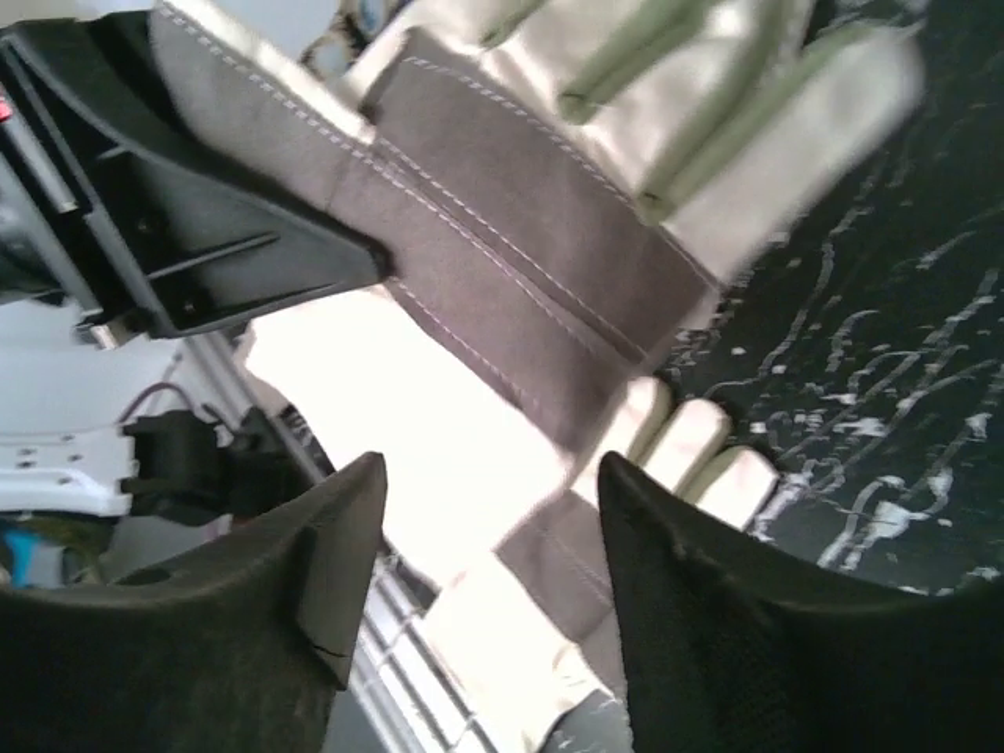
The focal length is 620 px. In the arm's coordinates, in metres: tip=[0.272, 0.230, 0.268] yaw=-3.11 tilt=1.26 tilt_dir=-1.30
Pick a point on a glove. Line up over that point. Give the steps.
Glove: pixel (545, 163)
Going straight down, the gripper lands at: (766, 533)
Error right in the image ≈ 0.012 m (measured in the arm's xy plane; from this camera angle, the point appears left of the landing spot)
Error up in the image ≈ 0.087 m
Image right, in the arm's axes = (cos(yaw), sin(yaw)) = (cos(-3.11), sin(-3.11)) = (-1.000, -0.032)
Image up, in the arm's axes = (-sin(yaw), cos(yaw)) = (0.032, -1.000)
Move = error right × image right + error up × image up = 0.012 × (-1.000, -0.032) + 0.087 × (0.032, -1.000) = (-0.009, -0.087) m
Target = tip + move = (0.272, 0.230) + (-0.009, -0.087) = (0.263, 0.143) m
Length of the move = √((-0.009)² + (-0.087)²) = 0.087 m
Lined up already (within 0.02 m)? 0.087 ≥ 0.02, so no
